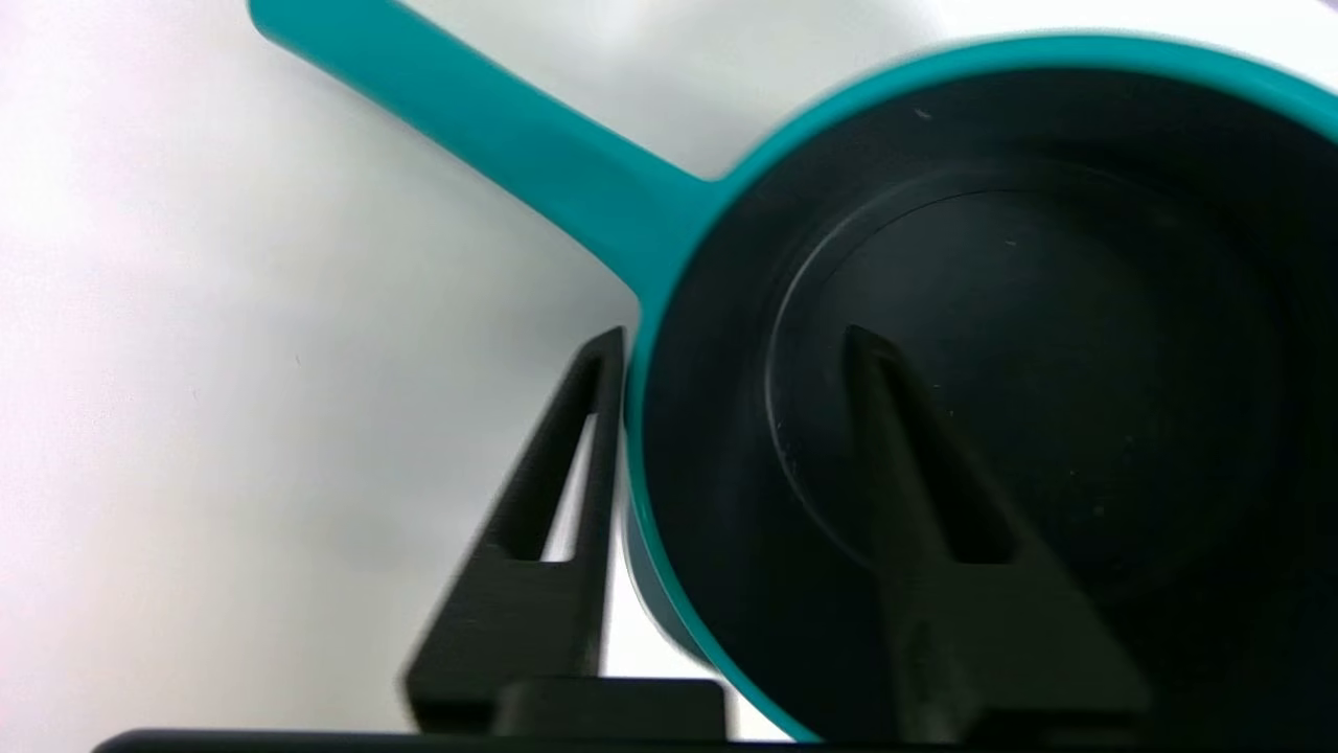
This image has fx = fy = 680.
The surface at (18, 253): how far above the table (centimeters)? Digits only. 0
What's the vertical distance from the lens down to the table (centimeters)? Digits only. 17
